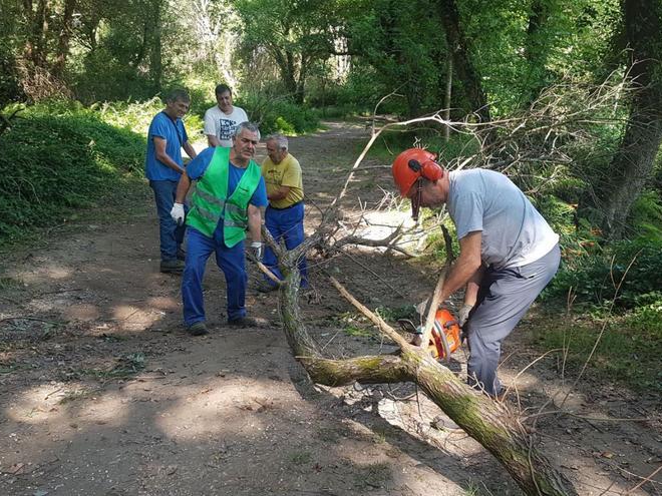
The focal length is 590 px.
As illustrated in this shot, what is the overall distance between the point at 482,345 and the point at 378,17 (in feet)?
46.9

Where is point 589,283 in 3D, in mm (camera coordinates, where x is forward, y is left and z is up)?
(6298, -2783, -378)

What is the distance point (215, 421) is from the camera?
382 cm

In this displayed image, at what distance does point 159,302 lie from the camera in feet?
21.1

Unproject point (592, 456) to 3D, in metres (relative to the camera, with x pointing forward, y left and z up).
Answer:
(3.72, -1.66, -1.33)

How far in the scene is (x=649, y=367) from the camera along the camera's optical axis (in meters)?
4.88

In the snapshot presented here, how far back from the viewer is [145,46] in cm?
2431

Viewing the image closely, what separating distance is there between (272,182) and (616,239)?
518 cm

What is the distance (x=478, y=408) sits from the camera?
3066 mm

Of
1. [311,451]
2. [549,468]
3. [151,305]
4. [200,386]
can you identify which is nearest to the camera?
[549,468]

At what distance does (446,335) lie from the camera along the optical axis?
142 inches

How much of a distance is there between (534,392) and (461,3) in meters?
8.59

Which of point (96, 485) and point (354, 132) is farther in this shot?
point (354, 132)

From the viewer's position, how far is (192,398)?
161 inches

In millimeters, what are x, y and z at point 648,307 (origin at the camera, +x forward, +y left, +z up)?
(5743, -3126, -582)

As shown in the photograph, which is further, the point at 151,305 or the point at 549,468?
the point at 151,305

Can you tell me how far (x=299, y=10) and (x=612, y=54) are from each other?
16.8m

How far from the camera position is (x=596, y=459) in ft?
12.1

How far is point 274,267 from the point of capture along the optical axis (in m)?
6.94

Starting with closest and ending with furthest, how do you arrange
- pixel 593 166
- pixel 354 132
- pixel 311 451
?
pixel 311 451 → pixel 593 166 → pixel 354 132

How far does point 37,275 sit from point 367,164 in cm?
998

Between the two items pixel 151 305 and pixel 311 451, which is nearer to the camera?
pixel 311 451

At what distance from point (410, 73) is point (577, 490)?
1370cm
